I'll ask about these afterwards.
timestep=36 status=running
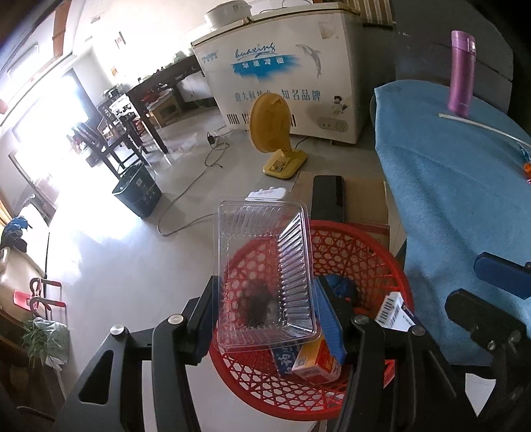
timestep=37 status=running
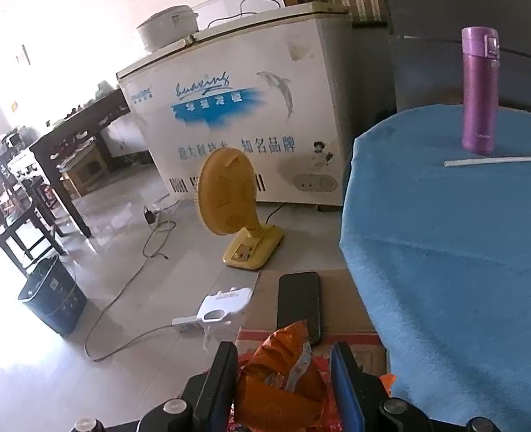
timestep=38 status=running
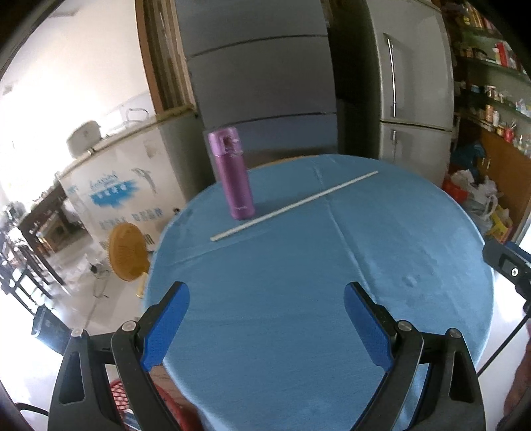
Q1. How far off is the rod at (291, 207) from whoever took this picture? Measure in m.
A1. 0.514 meters.

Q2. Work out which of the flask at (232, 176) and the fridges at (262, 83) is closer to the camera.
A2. The flask.

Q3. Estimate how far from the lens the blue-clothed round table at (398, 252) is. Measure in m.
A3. 0.344 meters.

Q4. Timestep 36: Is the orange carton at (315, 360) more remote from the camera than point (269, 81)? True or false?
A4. False.

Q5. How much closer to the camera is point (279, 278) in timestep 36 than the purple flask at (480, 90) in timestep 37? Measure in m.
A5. 0.223 meters.

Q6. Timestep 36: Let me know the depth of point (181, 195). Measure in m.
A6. 1.331 meters.

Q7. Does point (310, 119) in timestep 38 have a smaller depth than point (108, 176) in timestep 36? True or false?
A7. True.

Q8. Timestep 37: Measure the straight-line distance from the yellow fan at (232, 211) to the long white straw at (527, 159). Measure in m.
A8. 0.961 meters.

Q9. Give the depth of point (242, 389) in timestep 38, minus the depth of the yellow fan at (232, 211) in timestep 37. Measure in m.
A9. -0.931 meters.

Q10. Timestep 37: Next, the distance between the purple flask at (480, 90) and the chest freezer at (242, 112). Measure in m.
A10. 0.969 meters.

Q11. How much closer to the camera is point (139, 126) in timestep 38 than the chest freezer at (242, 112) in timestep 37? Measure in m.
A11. 0.419 meters.

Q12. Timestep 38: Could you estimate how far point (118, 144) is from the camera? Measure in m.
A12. 0.832 meters.

